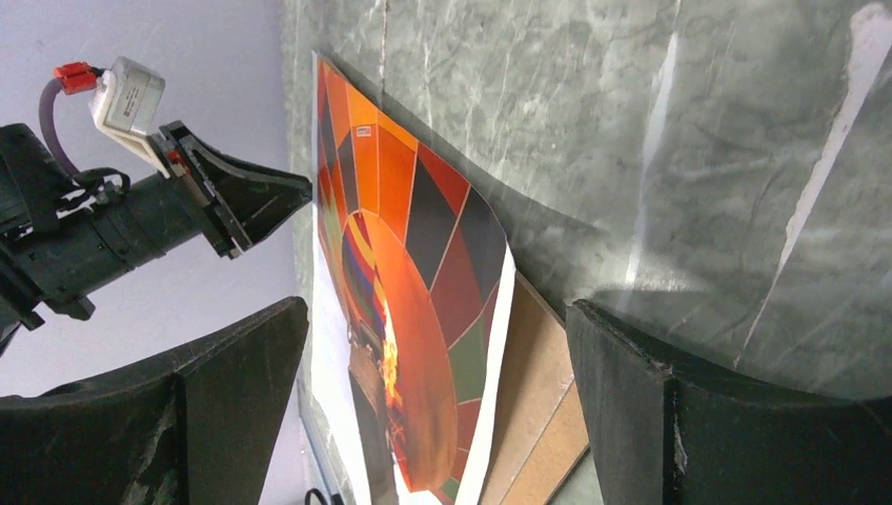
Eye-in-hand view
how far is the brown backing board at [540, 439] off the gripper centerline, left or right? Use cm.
Right: 4.0 cm.
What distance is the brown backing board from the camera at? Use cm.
17.9 cm.
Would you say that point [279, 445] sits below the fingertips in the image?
Yes.
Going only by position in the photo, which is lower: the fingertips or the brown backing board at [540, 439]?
The brown backing board at [540, 439].
